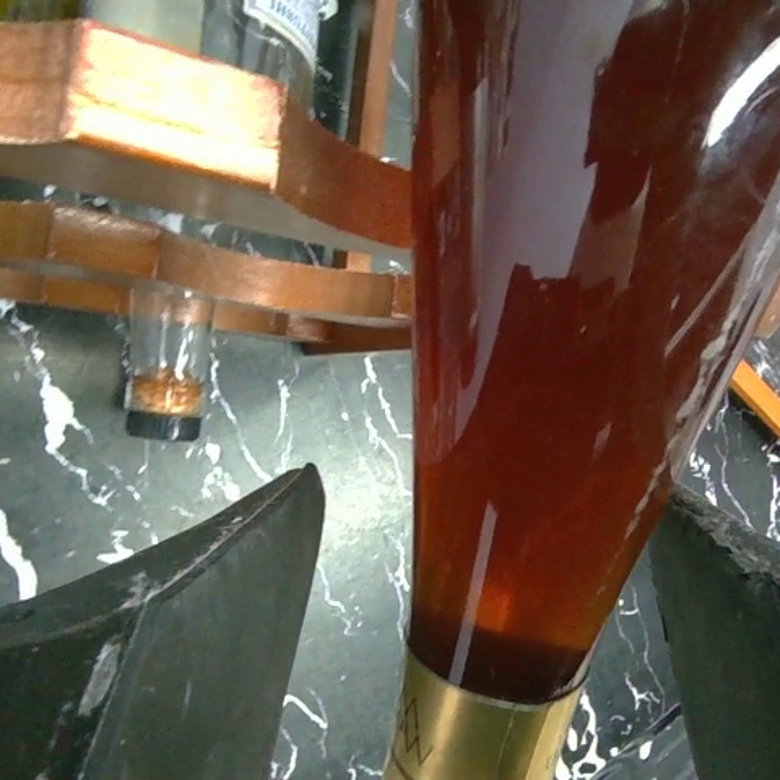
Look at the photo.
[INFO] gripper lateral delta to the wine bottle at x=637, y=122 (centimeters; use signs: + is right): +1.9
